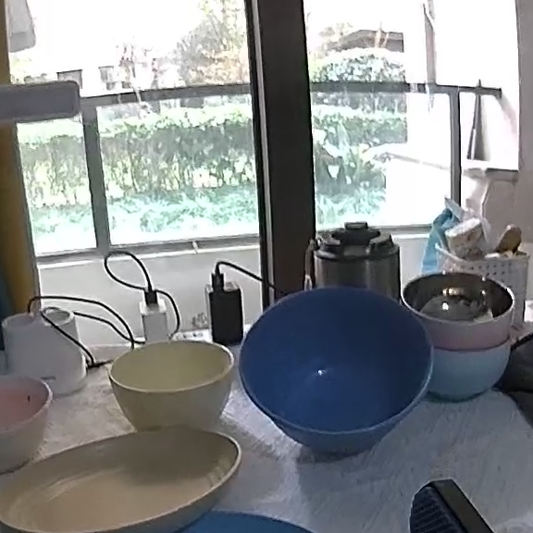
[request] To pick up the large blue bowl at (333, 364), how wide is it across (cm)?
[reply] 15.6 cm
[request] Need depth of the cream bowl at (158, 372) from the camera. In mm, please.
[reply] 579 mm
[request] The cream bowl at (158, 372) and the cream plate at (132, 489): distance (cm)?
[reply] 15.5 cm
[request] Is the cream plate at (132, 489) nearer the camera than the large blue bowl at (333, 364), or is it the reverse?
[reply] The cream plate
